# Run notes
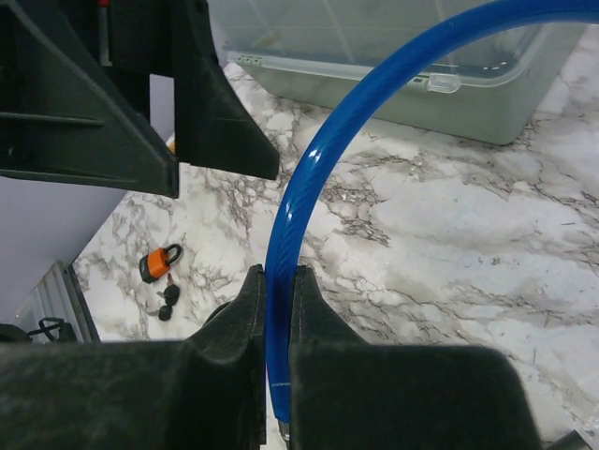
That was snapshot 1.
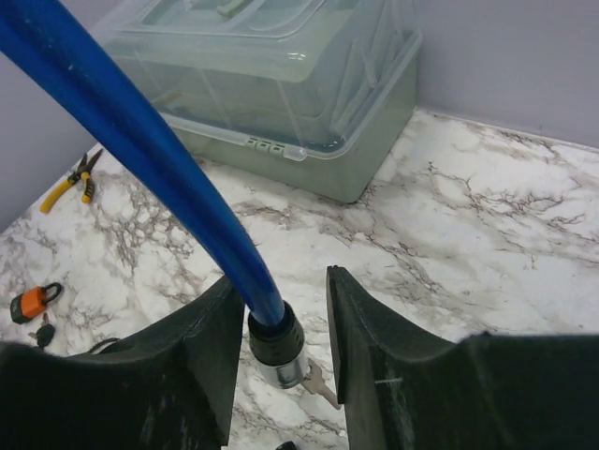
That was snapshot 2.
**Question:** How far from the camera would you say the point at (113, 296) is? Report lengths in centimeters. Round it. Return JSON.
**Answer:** {"estimate_cm": 52}

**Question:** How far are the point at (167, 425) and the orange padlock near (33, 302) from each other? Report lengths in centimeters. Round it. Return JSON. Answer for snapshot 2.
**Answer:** {"estimate_cm": 61}

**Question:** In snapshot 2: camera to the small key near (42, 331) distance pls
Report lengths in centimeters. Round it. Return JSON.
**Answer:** {"estimate_cm": 51}

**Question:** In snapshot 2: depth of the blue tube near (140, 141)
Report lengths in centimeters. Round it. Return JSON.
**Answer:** {"estimate_cm": 7}

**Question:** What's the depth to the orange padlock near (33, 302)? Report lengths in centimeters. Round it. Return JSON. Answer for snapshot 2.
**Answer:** {"estimate_cm": 54}

